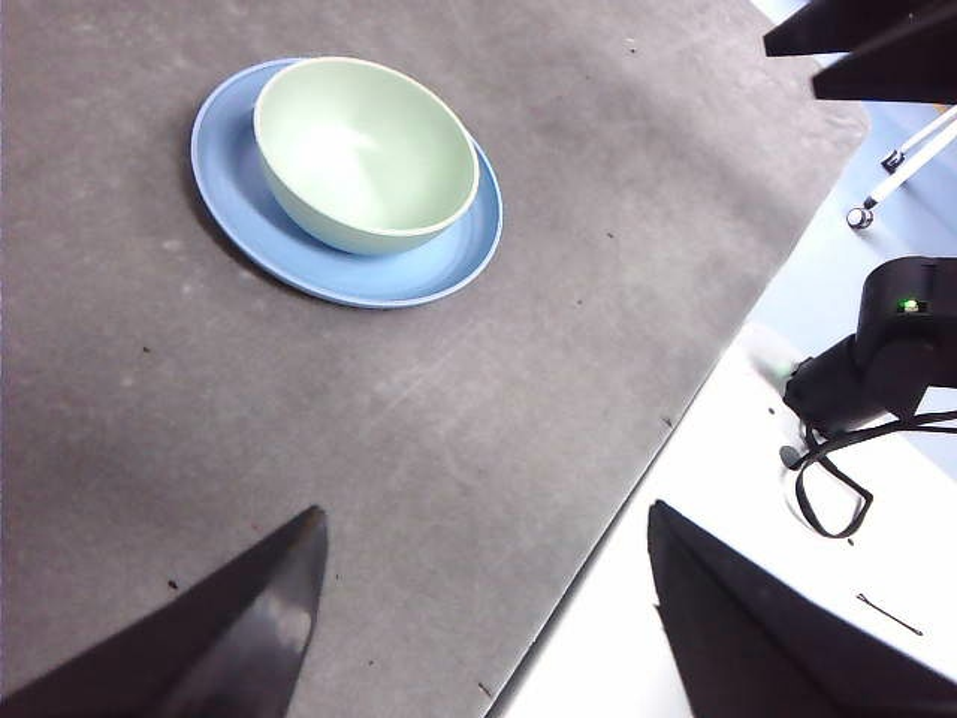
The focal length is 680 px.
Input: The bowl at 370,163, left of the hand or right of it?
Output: My answer: left.
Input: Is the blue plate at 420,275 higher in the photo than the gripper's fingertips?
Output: Yes.
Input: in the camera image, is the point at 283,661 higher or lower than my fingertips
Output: The point at 283,661 is lower in the camera image.
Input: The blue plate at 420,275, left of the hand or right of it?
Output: My answer: left.
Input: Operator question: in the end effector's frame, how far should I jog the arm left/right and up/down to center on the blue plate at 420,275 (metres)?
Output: Shift 0.046 metres left and 0.034 metres down.
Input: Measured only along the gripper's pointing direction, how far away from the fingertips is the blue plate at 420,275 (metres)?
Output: That'd be 0.334 metres.
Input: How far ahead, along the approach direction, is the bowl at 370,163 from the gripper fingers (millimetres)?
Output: About 391 millimetres.
